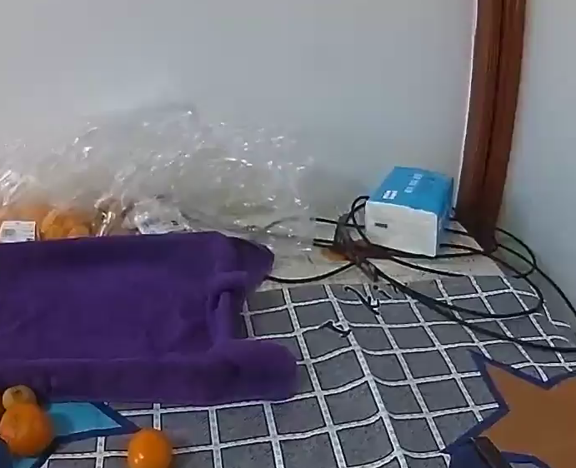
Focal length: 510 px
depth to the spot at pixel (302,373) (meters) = 0.413
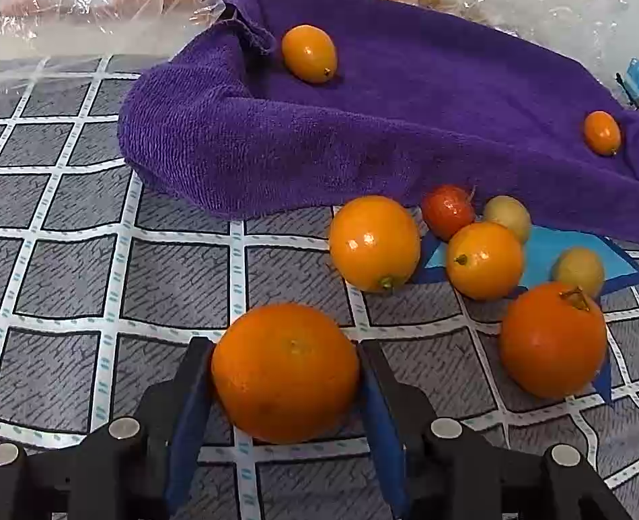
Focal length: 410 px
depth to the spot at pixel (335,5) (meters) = 0.281
